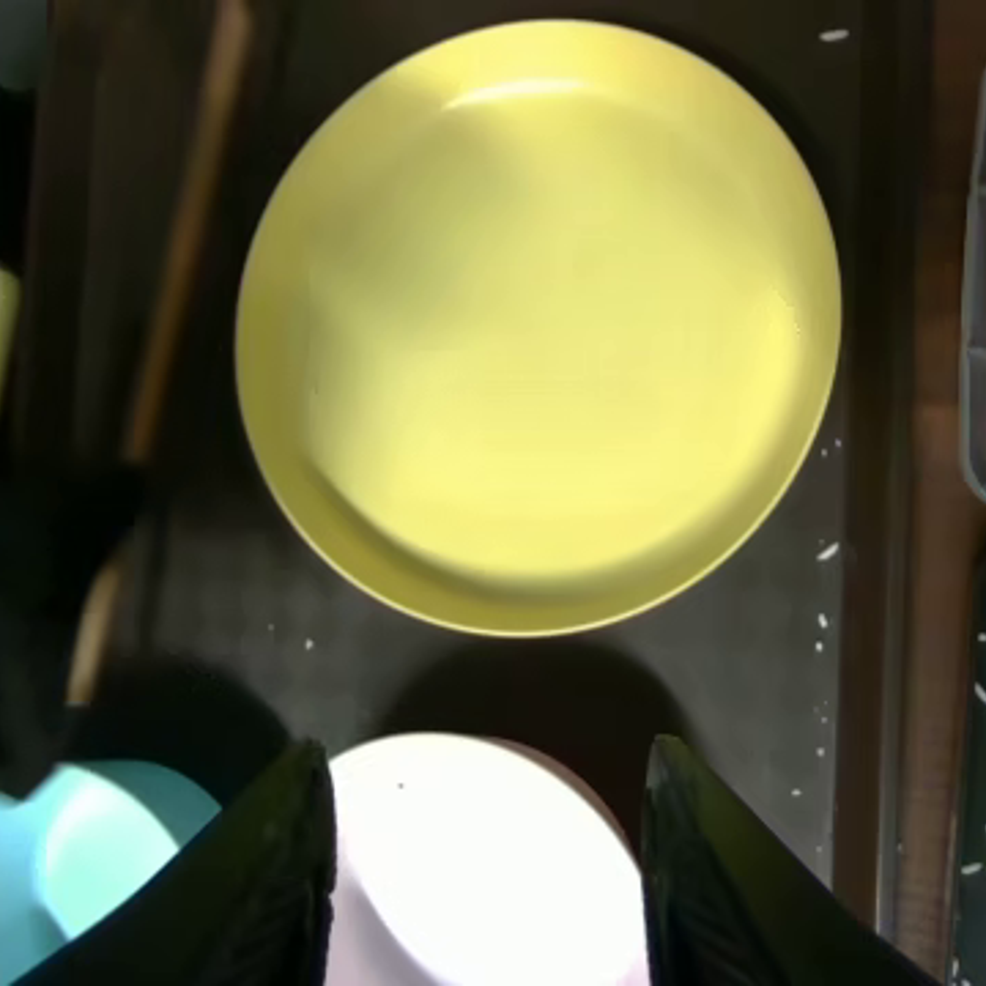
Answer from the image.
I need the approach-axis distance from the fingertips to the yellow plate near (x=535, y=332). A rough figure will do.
approximately 20 cm
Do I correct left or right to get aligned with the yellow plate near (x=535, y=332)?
right
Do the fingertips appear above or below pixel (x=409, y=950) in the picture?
above
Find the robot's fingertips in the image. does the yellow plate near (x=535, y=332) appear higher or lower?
higher
